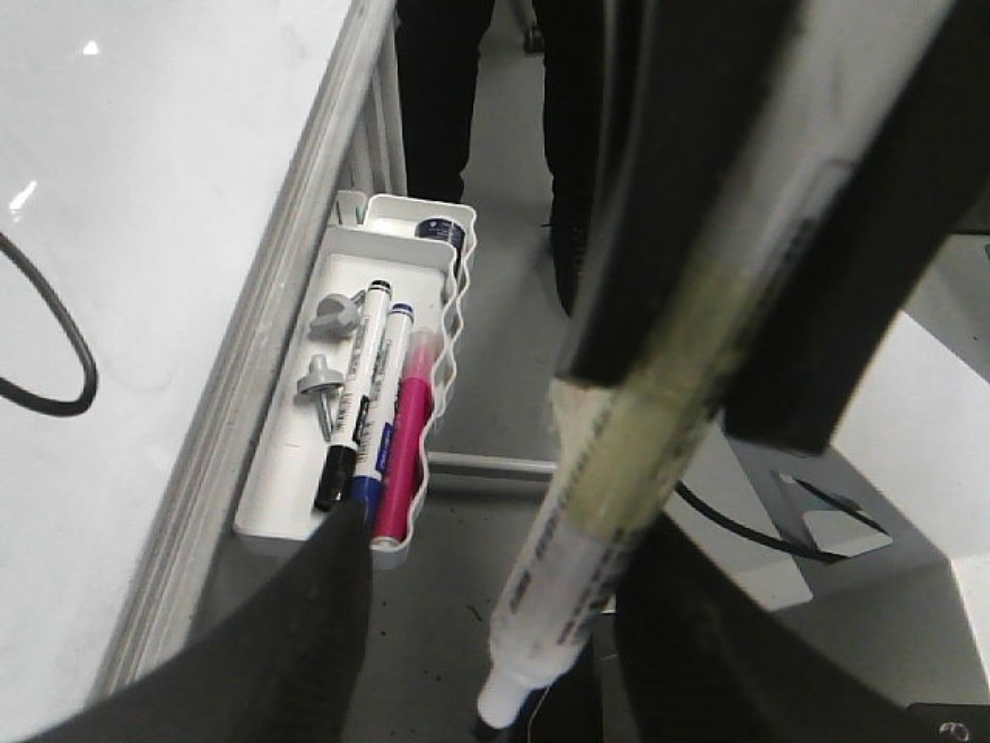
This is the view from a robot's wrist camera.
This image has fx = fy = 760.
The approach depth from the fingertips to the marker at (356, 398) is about 26.7 centimetres.
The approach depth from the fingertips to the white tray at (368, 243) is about 35.8 centimetres.
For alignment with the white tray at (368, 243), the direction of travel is left.
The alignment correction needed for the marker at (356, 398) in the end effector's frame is 6.9 centimetres left and 9.7 centimetres down.
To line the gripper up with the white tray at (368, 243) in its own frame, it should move 7.2 centimetres left and 3.5 centimetres down.
